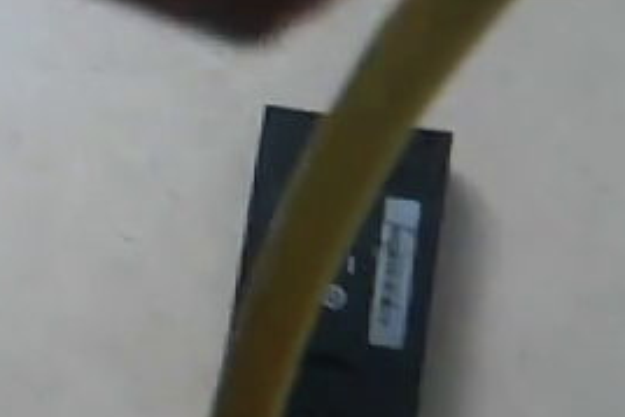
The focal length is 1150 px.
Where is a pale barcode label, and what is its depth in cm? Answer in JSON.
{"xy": [402, 215], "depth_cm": 30.7}
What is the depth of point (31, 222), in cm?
33.7
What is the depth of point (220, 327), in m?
0.329
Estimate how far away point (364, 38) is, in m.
0.340
